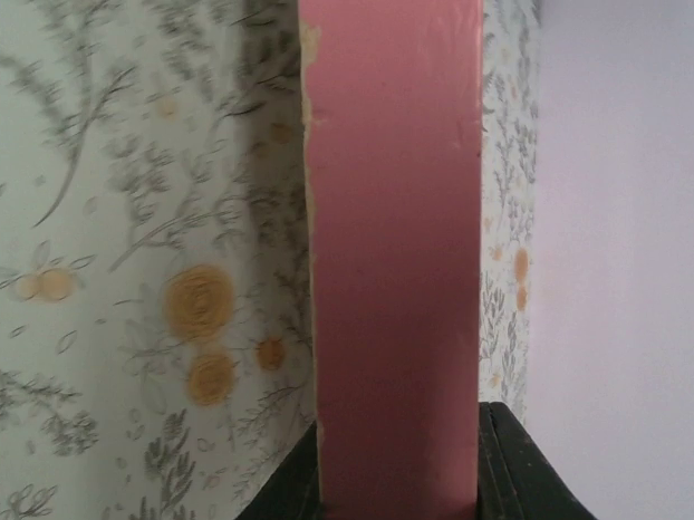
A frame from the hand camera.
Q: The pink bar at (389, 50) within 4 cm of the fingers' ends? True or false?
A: False
